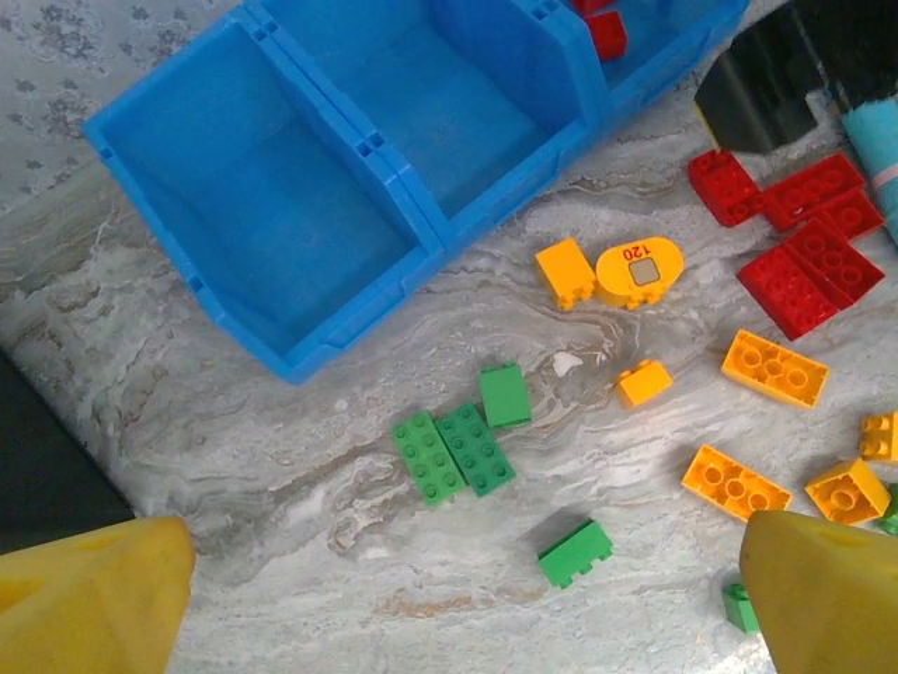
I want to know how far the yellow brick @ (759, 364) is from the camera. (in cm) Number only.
38.6
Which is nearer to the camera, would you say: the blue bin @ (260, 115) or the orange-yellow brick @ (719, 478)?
orange-yellow brick
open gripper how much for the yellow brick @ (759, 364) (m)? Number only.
0.036
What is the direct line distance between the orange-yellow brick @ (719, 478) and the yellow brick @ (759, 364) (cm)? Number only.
8.5
